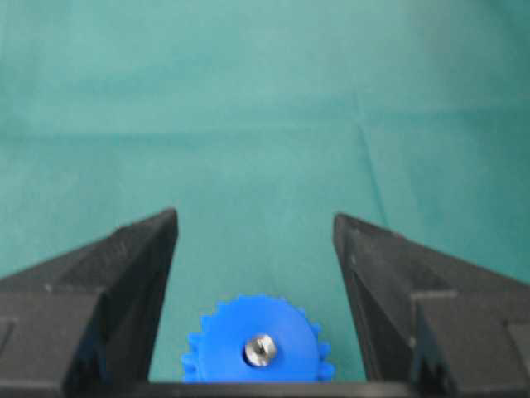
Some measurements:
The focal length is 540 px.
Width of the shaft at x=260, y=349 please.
13 mm
